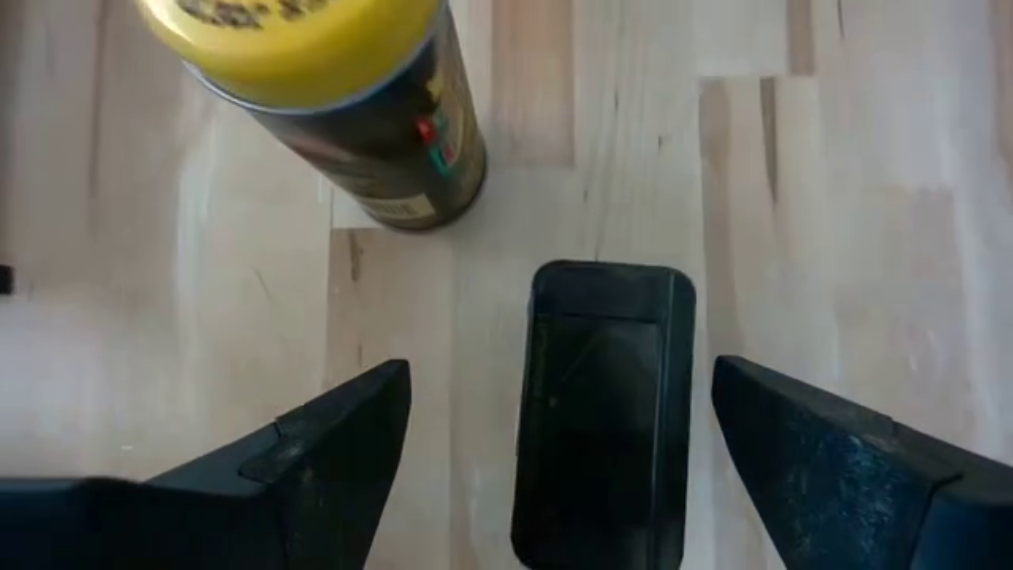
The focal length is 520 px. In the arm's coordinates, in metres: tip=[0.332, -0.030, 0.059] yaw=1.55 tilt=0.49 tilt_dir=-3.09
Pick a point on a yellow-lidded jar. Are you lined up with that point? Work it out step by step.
Yellow-lidded jar: pixel (342, 68)
Where the gripper would land: (557, 379)
Offset right in the picture ≈ -0.034 m
Offset up in the picture ≈ 0.049 m
Picture right, in the arm's axes = (cos(yaw), sin(yaw)) = (cos(1.55), sin(1.55)) = (0.021, 1.000)
Picture up, in the arm's axes = (-sin(yaw), cos(yaw)) = (-1.000, 0.021)
Move = offset right × picture right + offset up × picture up = -0.034 × (0.021, 1.000) + 0.049 × (-1.000, 0.021) = (-0.050, -0.033) m
Target = tip + move = (0.332, -0.030) + (-0.050, -0.033) = (0.282, -0.063) m
Length of the move = √((-0.050)² + (-0.033)²) = 0.060 m
Lined up (within 0.02 m)? 0.060 ≥ 0.02, so no
